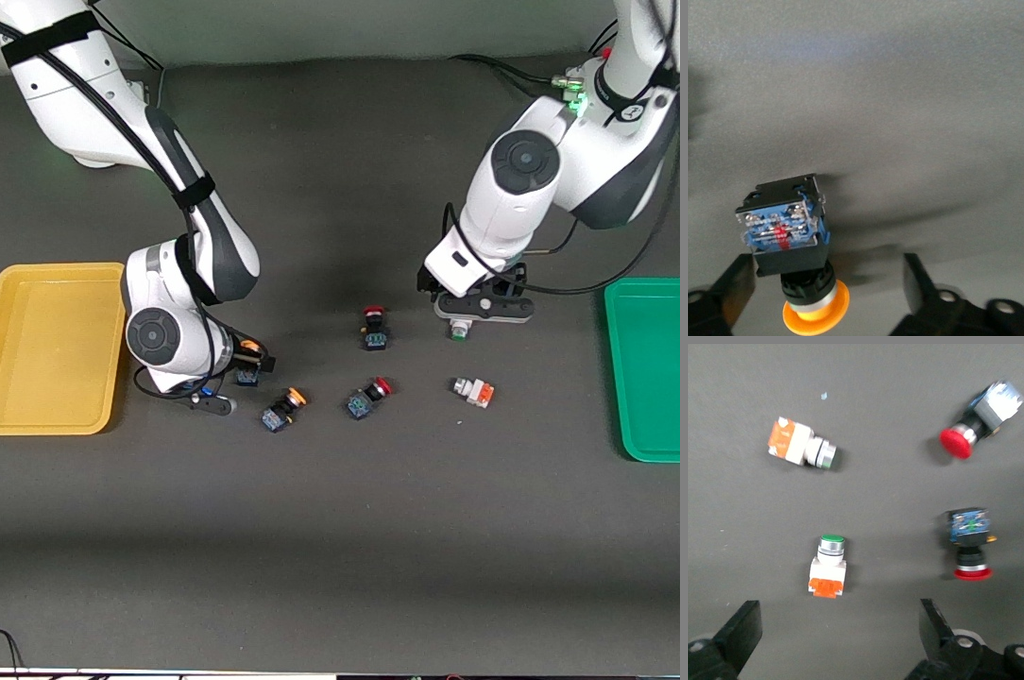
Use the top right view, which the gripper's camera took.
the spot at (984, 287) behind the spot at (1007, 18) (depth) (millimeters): 61
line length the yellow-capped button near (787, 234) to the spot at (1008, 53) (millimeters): 128
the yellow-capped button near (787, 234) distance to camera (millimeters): 125
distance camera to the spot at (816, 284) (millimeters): 138
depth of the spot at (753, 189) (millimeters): 145
